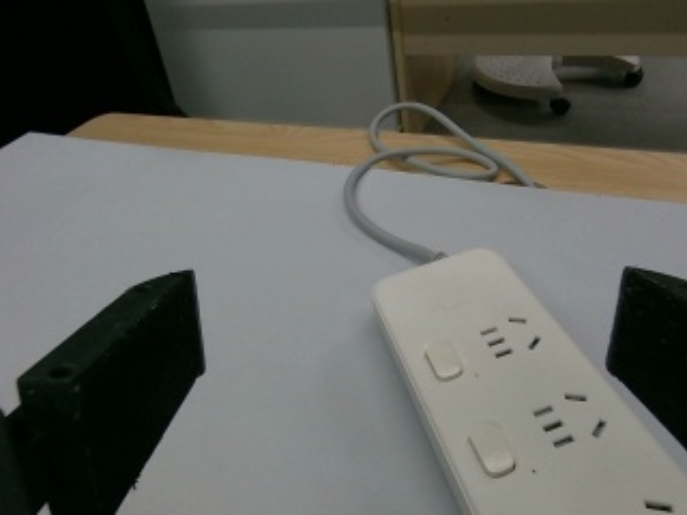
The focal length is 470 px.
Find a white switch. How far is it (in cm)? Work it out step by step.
Pixel: (486, 436)
Edge pixels: (479, 424), (503, 472)
Span in pixels = sqrt((503 - 479)**2 + (472 - 424)**2) = 54 px
True span ~ 1.8 cm
Distance = focal length * true span / span in pixels = 470 * 1.8 / 54 = 15.7 cm
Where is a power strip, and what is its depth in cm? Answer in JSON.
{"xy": [546, 449], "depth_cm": 16.4}
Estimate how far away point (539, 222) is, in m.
0.297
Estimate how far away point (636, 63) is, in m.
1.629
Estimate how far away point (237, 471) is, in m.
0.204
